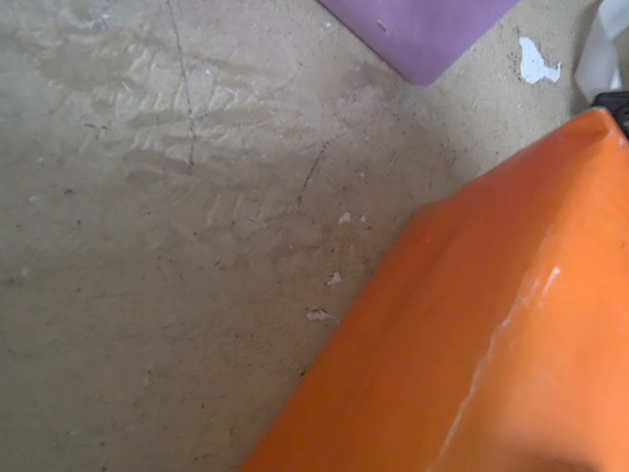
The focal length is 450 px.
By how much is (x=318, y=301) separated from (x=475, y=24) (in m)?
0.094

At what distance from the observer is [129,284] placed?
0.130m

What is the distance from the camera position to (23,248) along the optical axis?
0.404 ft

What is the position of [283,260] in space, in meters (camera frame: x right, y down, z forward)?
(-0.008, 0.008, 0.146)

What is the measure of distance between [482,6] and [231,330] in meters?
0.115

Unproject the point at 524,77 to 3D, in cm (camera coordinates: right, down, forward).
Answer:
(10.0, -7.0, 20.3)

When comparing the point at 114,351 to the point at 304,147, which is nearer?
the point at 114,351

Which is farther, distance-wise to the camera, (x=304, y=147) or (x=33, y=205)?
(x=304, y=147)

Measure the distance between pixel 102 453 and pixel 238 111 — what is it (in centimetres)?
9.5

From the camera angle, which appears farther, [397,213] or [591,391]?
[397,213]

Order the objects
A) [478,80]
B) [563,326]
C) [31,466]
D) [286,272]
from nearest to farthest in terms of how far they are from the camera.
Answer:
1. [563,326]
2. [31,466]
3. [286,272]
4. [478,80]

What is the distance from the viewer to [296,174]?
152 mm

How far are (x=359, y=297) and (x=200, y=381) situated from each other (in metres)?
0.054

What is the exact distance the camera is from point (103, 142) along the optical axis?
133 millimetres

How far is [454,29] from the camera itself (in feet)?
0.457

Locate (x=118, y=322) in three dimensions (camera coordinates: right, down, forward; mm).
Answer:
(-49, 22, 128)

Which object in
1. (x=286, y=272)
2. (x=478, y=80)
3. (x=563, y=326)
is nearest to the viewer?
(x=563, y=326)

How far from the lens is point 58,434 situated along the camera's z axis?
119 mm

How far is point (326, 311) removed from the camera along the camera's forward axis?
0.489ft

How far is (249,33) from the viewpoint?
15.3 centimetres

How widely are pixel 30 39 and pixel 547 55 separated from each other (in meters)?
0.204

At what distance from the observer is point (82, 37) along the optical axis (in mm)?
135

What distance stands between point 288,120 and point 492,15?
2.74 inches
